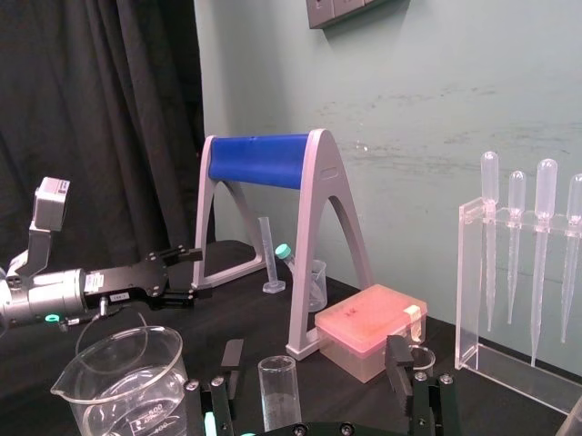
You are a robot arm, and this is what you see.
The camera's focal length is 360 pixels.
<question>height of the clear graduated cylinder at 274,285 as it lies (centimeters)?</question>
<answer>approximately 12.6 cm</answer>
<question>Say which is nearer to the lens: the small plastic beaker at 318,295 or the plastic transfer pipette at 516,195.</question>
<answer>the plastic transfer pipette</answer>
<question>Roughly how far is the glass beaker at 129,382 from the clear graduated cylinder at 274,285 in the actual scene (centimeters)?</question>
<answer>approximately 34.4 cm</answer>
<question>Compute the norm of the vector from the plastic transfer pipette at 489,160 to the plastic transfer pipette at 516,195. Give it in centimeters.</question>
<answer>approximately 4.2 cm</answer>
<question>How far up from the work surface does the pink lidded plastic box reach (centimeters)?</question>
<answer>approximately 5.5 cm</answer>
